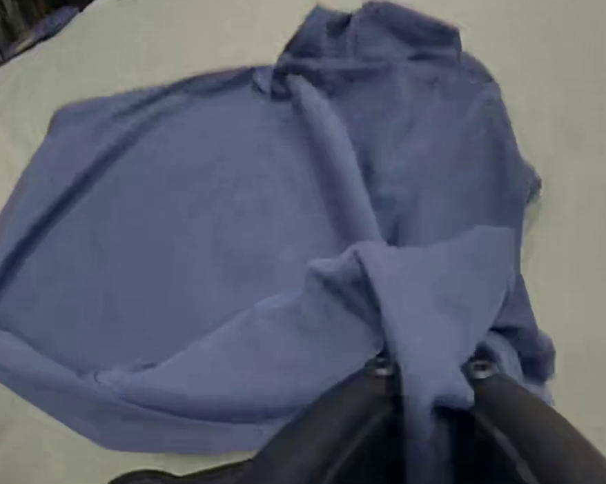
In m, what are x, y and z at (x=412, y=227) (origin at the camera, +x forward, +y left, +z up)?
(0.251, -0.071, 0.009)

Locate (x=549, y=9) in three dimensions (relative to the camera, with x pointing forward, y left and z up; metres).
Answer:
(0.362, -0.296, 0.294)

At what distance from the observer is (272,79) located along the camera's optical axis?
1.264ft

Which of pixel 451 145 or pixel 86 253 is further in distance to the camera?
pixel 86 253

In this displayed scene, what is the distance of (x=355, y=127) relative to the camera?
31.6 cm

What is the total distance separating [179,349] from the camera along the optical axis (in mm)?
273

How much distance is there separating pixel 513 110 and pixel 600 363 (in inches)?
8.73

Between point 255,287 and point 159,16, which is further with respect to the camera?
point 159,16

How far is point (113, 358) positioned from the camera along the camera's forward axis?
0.943ft

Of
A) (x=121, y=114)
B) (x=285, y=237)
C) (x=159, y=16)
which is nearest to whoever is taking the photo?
(x=285, y=237)

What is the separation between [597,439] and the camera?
149mm

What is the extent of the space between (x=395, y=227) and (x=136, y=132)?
0.34 metres

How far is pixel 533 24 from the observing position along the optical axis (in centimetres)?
34.9

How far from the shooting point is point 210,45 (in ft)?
1.75

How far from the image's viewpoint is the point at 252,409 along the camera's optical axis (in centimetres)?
16.9

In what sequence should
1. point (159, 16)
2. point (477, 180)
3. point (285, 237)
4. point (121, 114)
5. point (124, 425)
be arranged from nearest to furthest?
point (124, 425)
point (477, 180)
point (285, 237)
point (121, 114)
point (159, 16)

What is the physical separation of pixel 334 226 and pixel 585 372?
0.19 m

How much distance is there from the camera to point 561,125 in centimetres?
25.9

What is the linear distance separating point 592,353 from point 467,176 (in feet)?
0.49

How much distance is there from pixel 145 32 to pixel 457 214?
2.312ft

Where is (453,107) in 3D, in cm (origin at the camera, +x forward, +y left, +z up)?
(29.6, -12.3, 11.2)

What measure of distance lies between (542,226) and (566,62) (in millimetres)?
212

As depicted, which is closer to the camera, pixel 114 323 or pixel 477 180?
pixel 477 180
